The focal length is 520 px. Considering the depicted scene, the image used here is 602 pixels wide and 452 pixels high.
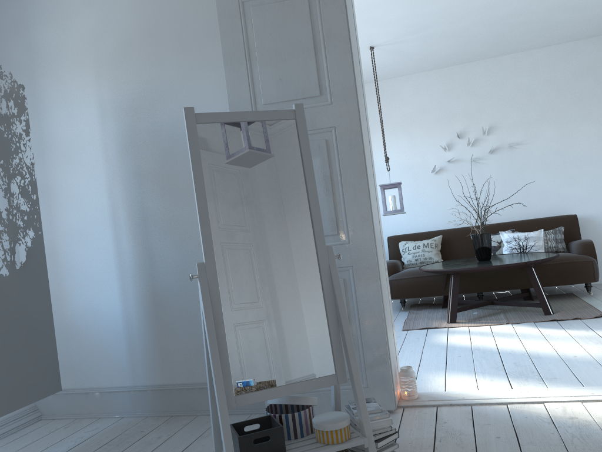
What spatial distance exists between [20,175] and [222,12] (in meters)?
1.38

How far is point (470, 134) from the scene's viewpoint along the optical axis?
6.36 metres

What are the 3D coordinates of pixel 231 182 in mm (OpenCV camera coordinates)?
(-268, -204, 2019)

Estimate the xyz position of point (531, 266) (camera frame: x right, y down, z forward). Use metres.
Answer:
(2.07, 0.28, 4.70)

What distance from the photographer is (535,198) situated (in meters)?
6.17

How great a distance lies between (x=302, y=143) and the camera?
6.97 ft

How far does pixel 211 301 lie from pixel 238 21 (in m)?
1.58

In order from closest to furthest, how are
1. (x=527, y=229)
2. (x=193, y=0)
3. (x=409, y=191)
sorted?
(x=193, y=0)
(x=527, y=229)
(x=409, y=191)

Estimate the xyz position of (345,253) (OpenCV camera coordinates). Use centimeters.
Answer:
(23, 9, 266)

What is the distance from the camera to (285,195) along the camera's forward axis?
6.83 ft

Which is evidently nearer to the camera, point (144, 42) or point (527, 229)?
point (144, 42)

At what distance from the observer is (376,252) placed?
2724mm

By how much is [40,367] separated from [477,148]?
17.4 ft

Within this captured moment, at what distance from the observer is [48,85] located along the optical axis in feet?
10.8

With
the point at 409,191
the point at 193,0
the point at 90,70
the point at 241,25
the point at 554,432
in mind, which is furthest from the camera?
the point at 409,191

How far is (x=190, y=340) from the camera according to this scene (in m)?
3.05

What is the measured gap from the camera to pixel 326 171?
2674 mm

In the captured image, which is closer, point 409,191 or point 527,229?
point 527,229

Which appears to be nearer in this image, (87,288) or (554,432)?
(554,432)

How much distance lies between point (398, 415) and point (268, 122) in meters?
1.58

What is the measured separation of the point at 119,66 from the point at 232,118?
4.83 feet

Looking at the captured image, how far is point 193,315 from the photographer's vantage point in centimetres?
304

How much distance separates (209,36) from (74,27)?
0.92 m
